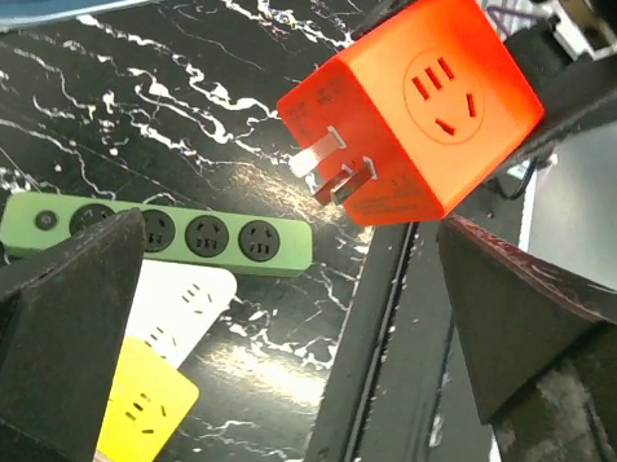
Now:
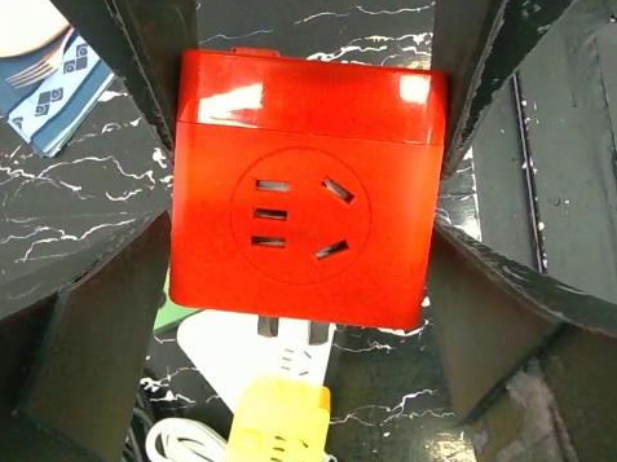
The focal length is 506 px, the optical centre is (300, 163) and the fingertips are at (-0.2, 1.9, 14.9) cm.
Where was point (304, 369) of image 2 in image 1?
[165, 354]
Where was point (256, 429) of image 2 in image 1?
[128, 379]
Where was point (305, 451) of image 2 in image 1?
[161, 419]
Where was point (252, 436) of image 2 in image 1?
[121, 384]
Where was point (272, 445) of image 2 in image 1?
[134, 400]
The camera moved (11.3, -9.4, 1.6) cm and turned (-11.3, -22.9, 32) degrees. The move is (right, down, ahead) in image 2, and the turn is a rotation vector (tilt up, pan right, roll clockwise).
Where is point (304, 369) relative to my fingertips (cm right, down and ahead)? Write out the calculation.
In image 1: (165, 354)
Lens distortion: small
With the camera's turn undone = (165, 354) rotated by (11.3, 22.9, -32) degrees = (453, 237)
Parallax in x = 453 - 304 = 149 px
Pixels from centre = 453 - 300 = 153 px
Depth = (focal length * move right - pixels from centre * move ahead) / parallax = (506 * 11.3 - 153 * 1.6) / 149 = (5717.8 - 244.8) / 149 = 5473 / 149 = 36.7 cm
Right of the camera = (x - centre x) * depth / focal length = (304 - 300) * 36.7 / 506 = 0.3 cm
Down from the camera = (y - centre y) * depth / focal length = (369 - 163) * 36.7 / 506 = 14.9 cm
From the fingertips = (right, down, depth) - fingertips = (0.3, 14.9, 36.7) - (-0.2, 1.9, 14.9) = (0.5, 13.0, 21.8) cm
Between the fingers? no
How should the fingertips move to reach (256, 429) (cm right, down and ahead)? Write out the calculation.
In image 1: (128, 379)
Lens distortion: small
With the camera's turn undone = (128, 379) rotated by (11.3, 22.9, -32) degrees = (434, 270)
Parallax in x = 434 - 256 = 178 px
Pixels from centre = 434 - 300 = 134 px
Depth = (focal length * move right - pixels from centre * move ahead) / parallax = (506 * 11.3 - 134 * 1.6) / 178 = (5717.8 - 214.4) / 178 = 5503.4 / 178 = 30.9 cm
Right of the camera = (x - centre x) * depth / focal length = (256 - 300) * 30.9 / 506 = -2.7 cm
Down from the camera = (y - centre y) * depth / focal length = (429 - 163) * 30.9 / 506 = 16.2 cm
From the fingertips = (right, down, depth) - fingertips = (-2.7, 16.2, 30.9) - (-0.2, 1.9, 14.9) = (-2.5, 14.3, 16.0) cm
Between the fingers? no
